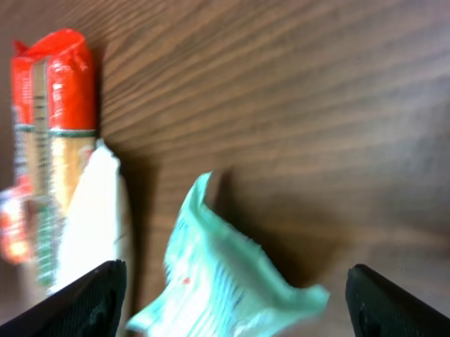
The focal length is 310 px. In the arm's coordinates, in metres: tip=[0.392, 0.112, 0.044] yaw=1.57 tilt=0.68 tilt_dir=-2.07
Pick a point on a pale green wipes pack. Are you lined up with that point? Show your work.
Pale green wipes pack: pixel (227, 298)
Going straight down, the gripper lands at: (305, 232)
Error right in the picture ~ -0.017 m
Error up in the picture ~ -0.020 m
Picture right, in the arm's axes = (cos(yaw), sin(yaw)) = (cos(1.57), sin(1.57)) = (0.001, 1.000)
Picture up, in the arm's axes = (-sin(yaw), cos(yaw)) = (-1.000, 0.001)
Move = error right * picture right + error up * picture up = -0.017 * (0.001, 1.000) + (-0.020) * (-1.000, 0.001) = (0.020, -0.017) m
New position = tip + move = (0.392, 0.112) + (0.020, -0.017) = (0.412, 0.095) m
Distance to move = sqrt(0.020**2 + (-0.017)**2) = 0.026 m
Lined up (within 0.02 m)? 0.026 >= 0.02, so no
